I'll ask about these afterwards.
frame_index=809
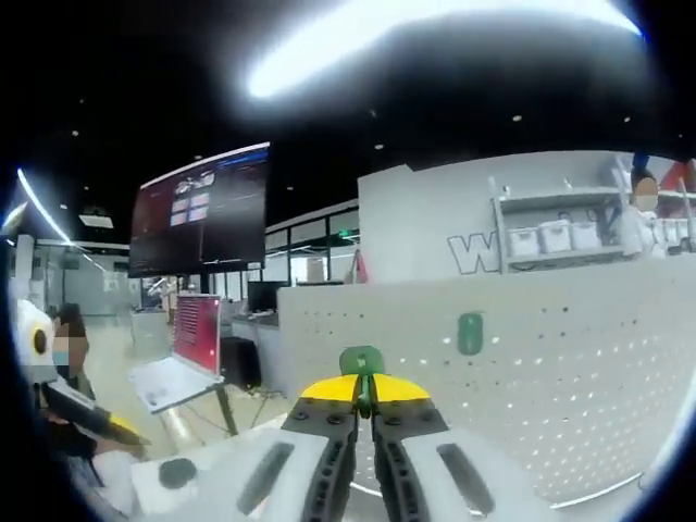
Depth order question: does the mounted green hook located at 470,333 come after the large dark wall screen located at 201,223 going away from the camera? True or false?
False.
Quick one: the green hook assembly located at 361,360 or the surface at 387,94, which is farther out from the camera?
surface at 387,94
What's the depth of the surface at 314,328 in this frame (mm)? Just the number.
320
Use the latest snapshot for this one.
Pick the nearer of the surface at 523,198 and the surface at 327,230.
surface at 523,198
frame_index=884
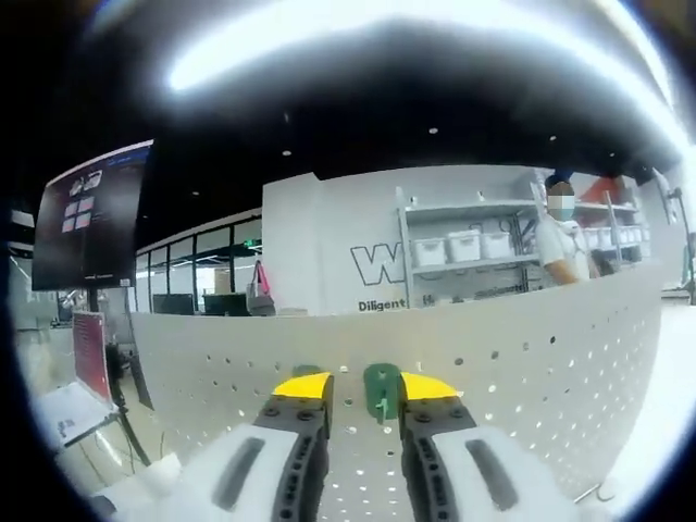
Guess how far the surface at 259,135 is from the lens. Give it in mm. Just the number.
1965
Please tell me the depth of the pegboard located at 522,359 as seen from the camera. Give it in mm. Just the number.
123
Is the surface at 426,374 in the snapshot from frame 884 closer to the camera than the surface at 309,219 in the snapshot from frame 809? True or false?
True.
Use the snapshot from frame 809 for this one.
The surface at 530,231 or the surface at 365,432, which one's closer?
surface at 365,432
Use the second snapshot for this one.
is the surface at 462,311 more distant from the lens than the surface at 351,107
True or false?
False.
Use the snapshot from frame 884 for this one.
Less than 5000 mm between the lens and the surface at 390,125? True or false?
True.
